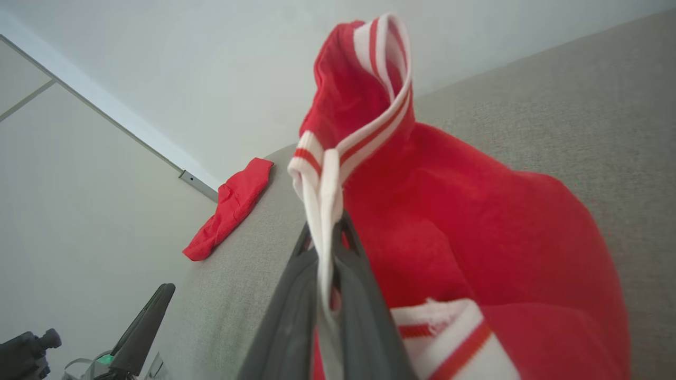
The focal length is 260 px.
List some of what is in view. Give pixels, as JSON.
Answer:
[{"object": "red strip", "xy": [233, 206]}]

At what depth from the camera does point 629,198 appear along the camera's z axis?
0.517ft
